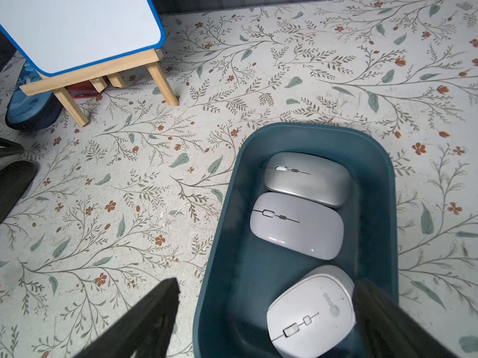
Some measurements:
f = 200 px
Looking from the silver mouse at (306, 180) in the image, is the white mouse at (312, 309) up or down? down
Can you tell me if the storage box at (226, 247) is right or left of the silver mouse at (306, 180) in this shot? left
Horizontal direction for moving the storage box at (226, 247) to the white mouse at (312, 309)? (left/right) right
For the white mouse at (312, 309) to reach the storage box at (226, 247), which vertical direction in the image does it need to move? up
Is the silver mouse at (306, 180) too wide to fit between gripper fingers opened all the way to 8 cm? Return a boolean. false
Considering only the vertical axis of the image, is the pale grey mouse at (297, 226) down or up from the white mouse at (312, 309)? up
